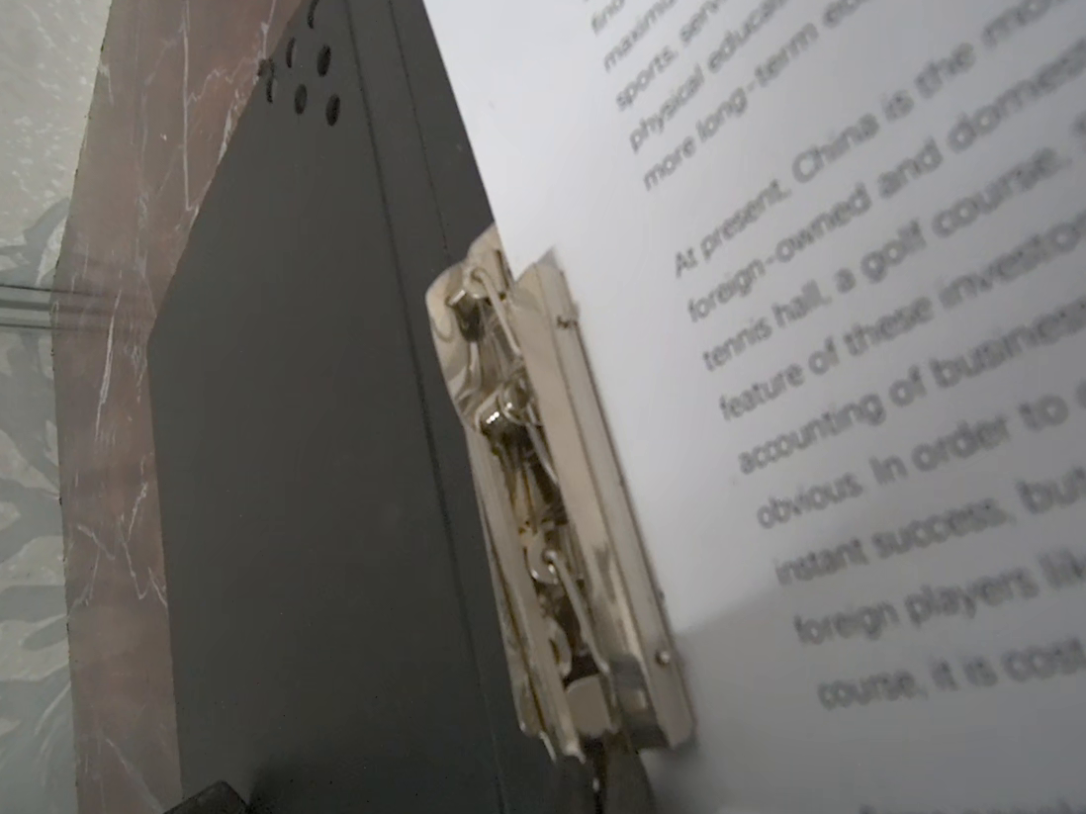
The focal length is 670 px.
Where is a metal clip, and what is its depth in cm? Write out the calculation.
Position in the image: (564, 506)
Edge pixels: (469, 248), (613, 740)
Span in the image = √((613 − 469)² + (740 − 248)²) = 513 px
Actual span ≈ 7.8 cm
Depth = focal length × actual span ÷ span in the image = 670 × 7.8 ÷ 513 = 10.2 cm
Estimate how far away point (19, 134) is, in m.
0.509
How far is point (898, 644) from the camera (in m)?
0.068
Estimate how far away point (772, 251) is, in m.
0.078
